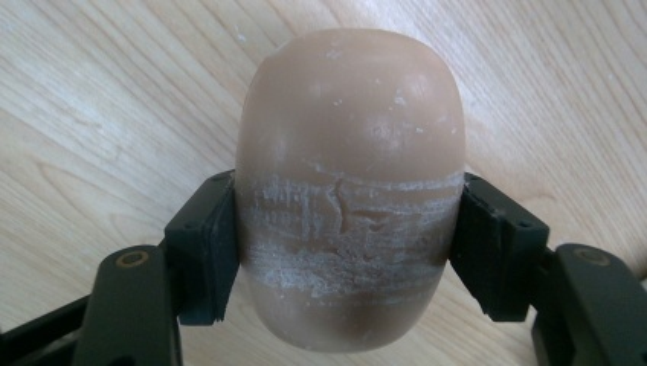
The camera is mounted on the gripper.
Depth-wise, the spot at column 405, row 49 or the spot at column 603, row 121: which comes first? The spot at column 405, row 49.
How far back from the lens is the spot at column 373, row 150 in millimetres? Roughly 67 millimetres.
The spot at column 159, row 116 or the spot at column 363, row 38: which one is nearer the camera? The spot at column 363, row 38.
how far away is the spot at column 272, row 293 from the camera in this shot
(Unit: millimetres) Roughly 82 millimetres.
Depth of the spot at column 405, row 322 from the viewer in millimetres? Roughly 85 millimetres.
